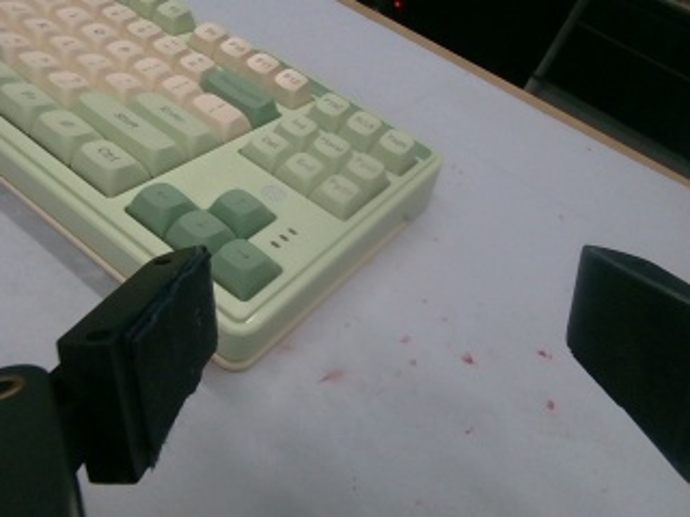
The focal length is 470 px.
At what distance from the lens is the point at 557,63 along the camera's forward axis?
149.5 centimetres

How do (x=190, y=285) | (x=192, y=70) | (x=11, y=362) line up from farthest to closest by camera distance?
(x=192, y=70)
(x=11, y=362)
(x=190, y=285)

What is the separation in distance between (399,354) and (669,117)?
1.619 metres

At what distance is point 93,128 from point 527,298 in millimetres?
206

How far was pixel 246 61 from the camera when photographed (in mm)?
240

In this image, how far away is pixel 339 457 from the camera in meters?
0.147

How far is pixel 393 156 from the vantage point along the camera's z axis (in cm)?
21.7

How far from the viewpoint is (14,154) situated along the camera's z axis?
174mm

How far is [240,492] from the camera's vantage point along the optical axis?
132 mm

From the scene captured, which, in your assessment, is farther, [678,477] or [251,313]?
[678,477]

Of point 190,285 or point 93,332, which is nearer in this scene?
point 93,332

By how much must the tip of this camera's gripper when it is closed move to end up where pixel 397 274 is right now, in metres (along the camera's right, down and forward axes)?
(0.013, 0.001, 0.103)

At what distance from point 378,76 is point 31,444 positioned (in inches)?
14.55

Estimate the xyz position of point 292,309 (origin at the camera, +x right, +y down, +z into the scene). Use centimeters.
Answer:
(-1.8, 1.8, 16.5)

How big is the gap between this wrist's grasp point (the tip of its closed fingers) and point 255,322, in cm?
5.7

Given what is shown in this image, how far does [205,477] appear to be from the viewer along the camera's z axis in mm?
133

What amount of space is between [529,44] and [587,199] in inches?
57.20

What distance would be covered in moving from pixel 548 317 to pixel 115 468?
20.5 cm

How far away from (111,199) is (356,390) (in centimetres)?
11.1

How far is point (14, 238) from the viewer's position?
171mm

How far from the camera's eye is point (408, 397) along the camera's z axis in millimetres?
170

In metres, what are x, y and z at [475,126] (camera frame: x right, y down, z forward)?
(0.101, -0.103, 0.360)

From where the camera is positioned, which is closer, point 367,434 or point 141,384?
point 141,384

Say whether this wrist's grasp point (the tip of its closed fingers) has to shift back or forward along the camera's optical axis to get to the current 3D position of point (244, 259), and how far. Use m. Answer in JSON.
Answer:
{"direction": "forward", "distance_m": 0.043}

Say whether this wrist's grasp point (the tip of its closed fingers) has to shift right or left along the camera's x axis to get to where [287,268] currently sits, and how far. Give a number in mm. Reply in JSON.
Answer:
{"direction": "left", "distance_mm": 31}

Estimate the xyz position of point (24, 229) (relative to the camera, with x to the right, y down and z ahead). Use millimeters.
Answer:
(-118, -11, 174)

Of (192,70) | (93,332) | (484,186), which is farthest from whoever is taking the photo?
(484,186)
